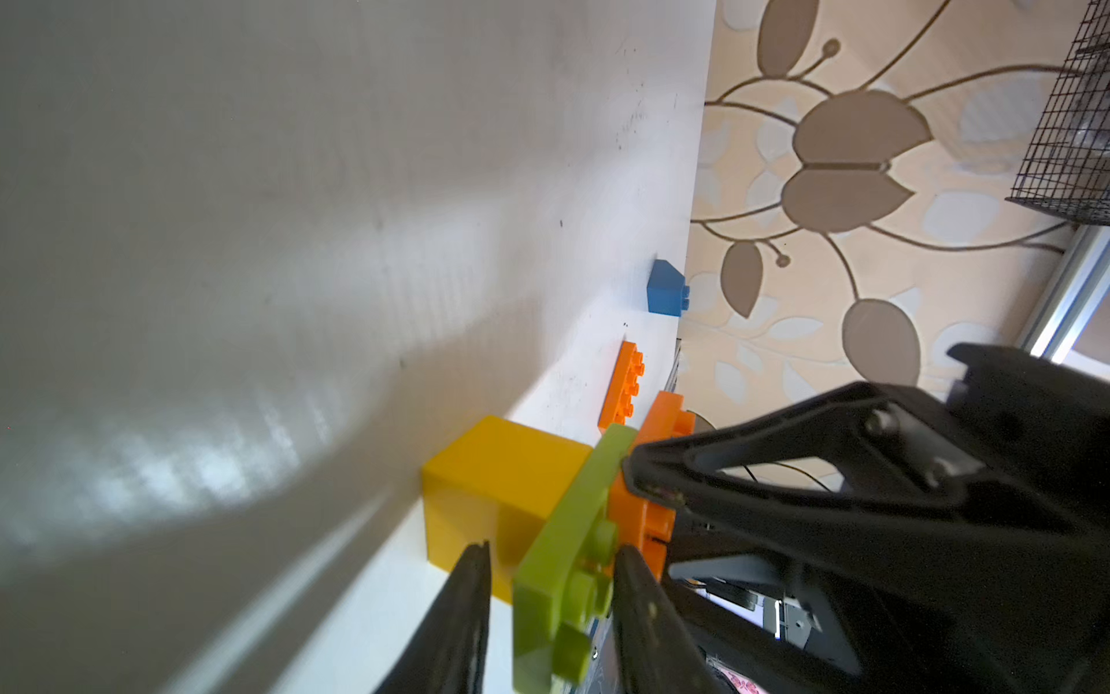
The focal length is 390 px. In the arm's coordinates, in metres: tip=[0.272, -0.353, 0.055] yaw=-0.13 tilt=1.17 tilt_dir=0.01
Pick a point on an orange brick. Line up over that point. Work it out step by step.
Orange brick: at (639, 516)
Where the gripper would land: (455, 527)
Gap right in the image ~ 0.012 m
Gap up in the image ~ 0.011 m
Image right, in the arm's axes = (cos(yaw), sin(yaw)) = (cos(-0.13), sin(-0.13)) = (0.992, -0.130)
Image up, in the arm's axes = (-sin(yaw), cos(yaw)) = (0.130, 0.992)
Move = gap right * image right + gap up * image up = 0.012 * (0.992, -0.130) + 0.011 * (0.130, 0.992) = (0.013, 0.009) m
Target = tip + move = (0.272, -0.353) + (0.013, 0.009) = (0.285, -0.344) m
Length of the move = sqrt(0.013**2 + 0.009**2) = 0.016 m
Already lined up (within 0.02 m)? 0.016 < 0.02, so yes
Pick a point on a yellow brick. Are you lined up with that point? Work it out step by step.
Yellow brick: at (499, 480)
Where the gripper would land: (455, 527)
Gap right in the image ~ 0.003 m
Gap up in the image ~ 0.018 m
Image right, in the arm's axes = (cos(yaw), sin(yaw)) = (cos(-0.13), sin(-0.13)) = (0.992, -0.130)
Image up, in the arm's axes = (-sin(yaw), cos(yaw)) = (0.130, 0.992)
Move = gap right * image right + gap up * image up = 0.003 * (0.992, -0.130) + 0.018 * (0.130, 0.992) = (0.005, 0.017) m
Target = tip + move = (0.272, -0.353) + (0.005, 0.017) = (0.277, -0.336) m
Length of the move = sqrt(0.005**2 + 0.017**2) = 0.018 m
Lined up (within 0.02 m)? 0.018 < 0.02, so yes
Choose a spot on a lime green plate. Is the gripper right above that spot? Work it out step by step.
Lime green plate: at (571, 528)
Where the gripper would land: (455, 527)
Gap right in the image ~ -0.005 m, ignoring height (the point only appears right of the landing spot because of the viewpoint)
Gap up in the image ~ 0.017 m
Image right, in the arm's axes = (cos(yaw), sin(yaw)) = (cos(-0.13), sin(-0.13)) = (0.992, -0.130)
Image up, in the arm's axes = (-sin(yaw), cos(yaw)) = (0.130, 0.992)
Move = gap right * image right + gap up * image up = -0.005 * (0.992, -0.130) + 0.017 * (0.130, 0.992) = (-0.003, 0.018) m
Target = tip + move = (0.272, -0.353) + (-0.003, 0.018) = (0.269, -0.335) m
Length of the move = sqrt((-0.003)**2 + 0.018**2) = 0.018 m
Lined up (within 0.02 m)? 0.018 < 0.02, so yes
